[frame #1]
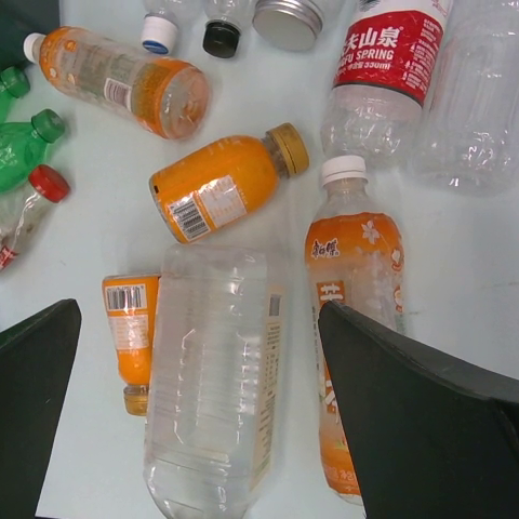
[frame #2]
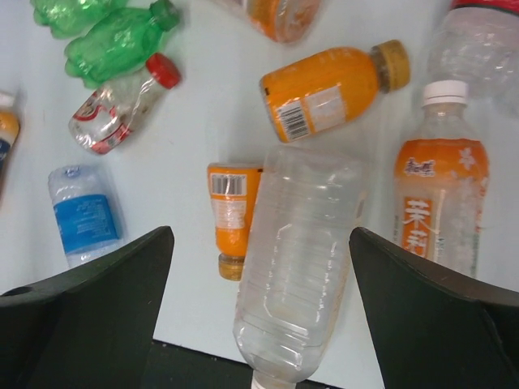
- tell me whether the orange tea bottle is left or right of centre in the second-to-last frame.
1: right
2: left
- 2: left
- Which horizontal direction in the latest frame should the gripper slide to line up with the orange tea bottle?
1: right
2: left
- 1: right
